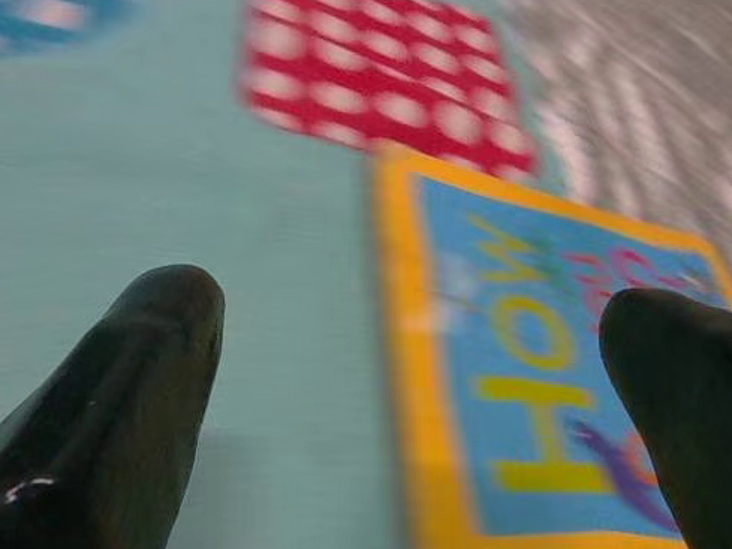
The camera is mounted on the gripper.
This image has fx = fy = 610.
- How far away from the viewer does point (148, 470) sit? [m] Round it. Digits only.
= 0.07
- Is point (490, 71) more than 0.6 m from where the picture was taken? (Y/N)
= N.
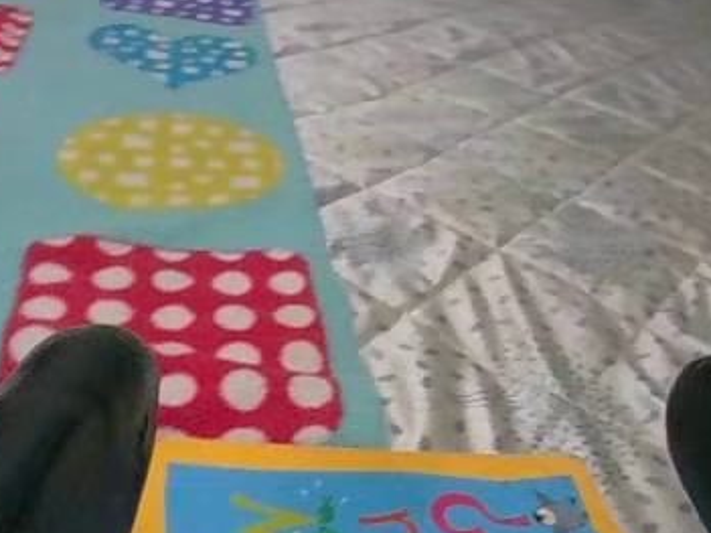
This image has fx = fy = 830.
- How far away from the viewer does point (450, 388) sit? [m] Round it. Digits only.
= 0.37
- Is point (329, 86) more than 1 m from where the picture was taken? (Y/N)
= N.
